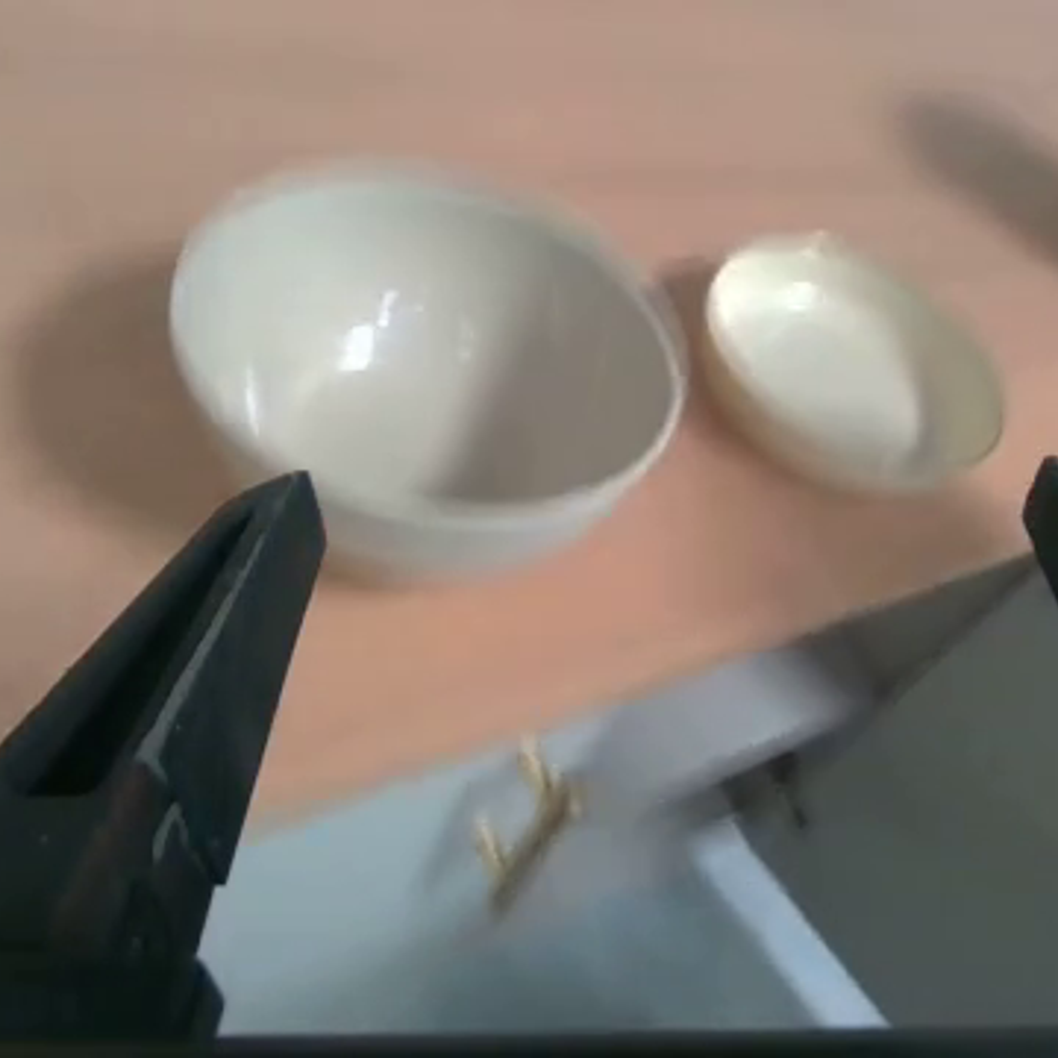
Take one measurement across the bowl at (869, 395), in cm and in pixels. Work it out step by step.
Actual size ~ 13.3 cm
Opposite edges: (718, 269), (957, 468)
Size in pixels = sqrt((957 - 718)**2 + (468 - 269)**2) = 311 px
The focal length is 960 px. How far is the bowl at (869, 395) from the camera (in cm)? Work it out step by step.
Depth = focal length * actual size / size in pixels = 960 * 13.3 / 311 = 41.1 cm
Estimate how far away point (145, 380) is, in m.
0.300
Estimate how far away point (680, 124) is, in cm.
55.7
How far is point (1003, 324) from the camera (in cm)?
51.9
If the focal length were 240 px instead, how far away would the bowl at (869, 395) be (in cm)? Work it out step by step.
Depth = focal length * actual size / size in pixels = 240 * 13.3 / 311 = 10.3 cm
